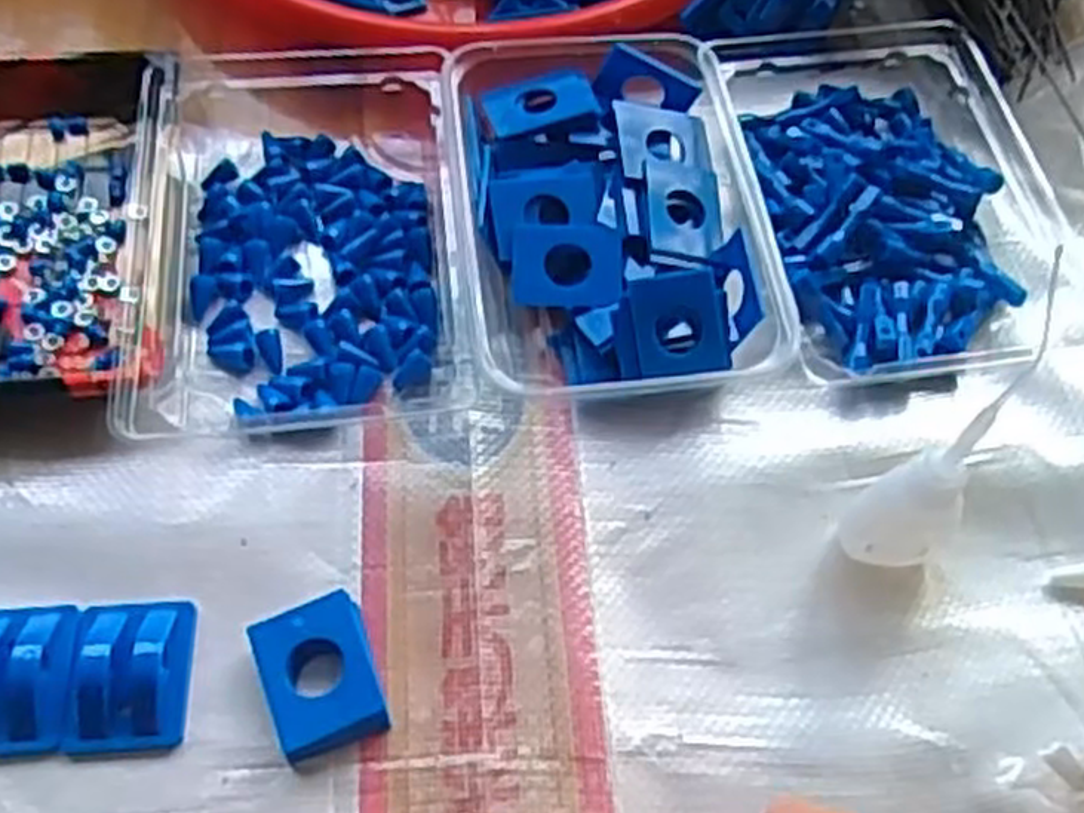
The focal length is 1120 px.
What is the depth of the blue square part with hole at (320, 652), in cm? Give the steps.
Endpoints: (298, 606), (340, 748)
True size ≈ 4.5 cm
Apparent size = √((340 - 298)² + (748 - 606)²) = 148 px
Distance from the camera = focal length · true size / apparent size = 1120 · 4.5 / 148 = 34.1 cm
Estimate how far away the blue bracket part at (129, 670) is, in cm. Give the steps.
Endpoints: (126, 604), (126, 754)
True size ≈ 4.6 cm
Apparent size = 754 - 604 = 150 px
Distance from the camera = focal length · true size / apparent size = 1120 · 4.6 / 150 = 34.3 cm
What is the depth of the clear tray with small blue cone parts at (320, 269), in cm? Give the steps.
Endpoints: (296, 56), (296, 430)
True size ≈ 14.2 cm
Apparent size = 430 - 56 = 374 px
Distance from the camera = focal length · true size / apparent size = 1120 · 14.2 / 374 = 42.5 cm
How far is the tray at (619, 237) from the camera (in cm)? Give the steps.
Endpoints: (619, 38), (619, 395)
True size ≈ 13.7 cm
Apparent size = 395 - 38 = 357 px
Distance from the camera = focal length · true size / apparent size = 1120 · 13.7 / 357 = 43.0 cm
